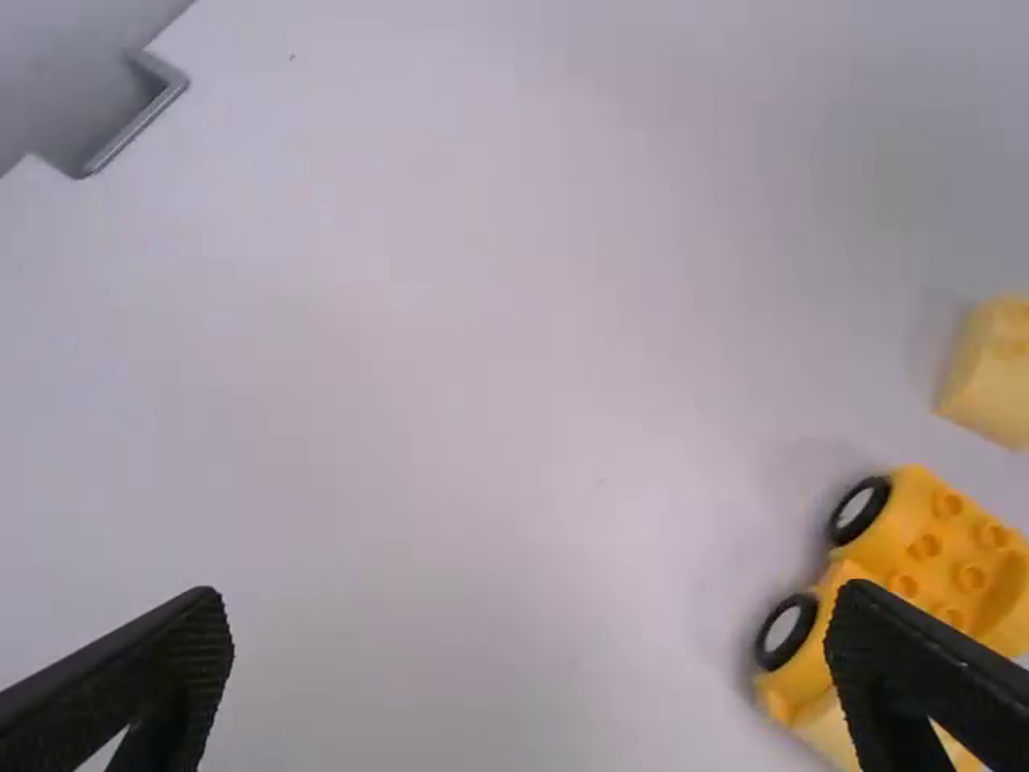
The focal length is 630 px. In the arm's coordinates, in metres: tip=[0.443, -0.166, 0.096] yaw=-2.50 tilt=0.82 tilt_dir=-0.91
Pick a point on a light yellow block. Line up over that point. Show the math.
Light yellow block: pixel (984, 398)
Going straight down, the gripper lands at: (538, 626)
Offset right in the picture ≈ 0.160 m
Offset up in the picture ≈ 0.075 m
Picture right, in the arm's axes = (cos(yaw), sin(yaw)) = (cos(-2.50), sin(-2.50)) = (-0.801, -0.598)
Picture up, in the arm's axes = (-sin(yaw), cos(yaw)) = (0.598, -0.801)
Move = offset right · picture right + offset up · picture up = 0.160 · (-0.801, -0.598) + 0.075 · (0.598, -0.801) = (-0.083, -0.156) m
New position = tip + move = (0.443, -0.166) + (-0.083, -0.156) = (0.360, -0.322) m
Length of the move = √((-0.083)² + (-0.156)²) = 0.177 m
Lined up before the move (within 0.02 m)? 0.177 ≥ 0.02, so no
